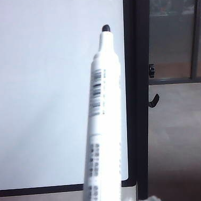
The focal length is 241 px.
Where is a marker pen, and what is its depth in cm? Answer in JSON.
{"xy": [99, 146], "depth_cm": 9.8}
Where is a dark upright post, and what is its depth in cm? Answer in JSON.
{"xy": [136, 93], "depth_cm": 39.8}
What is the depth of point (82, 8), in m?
0.350
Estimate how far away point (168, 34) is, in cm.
294.4
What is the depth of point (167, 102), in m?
2.662
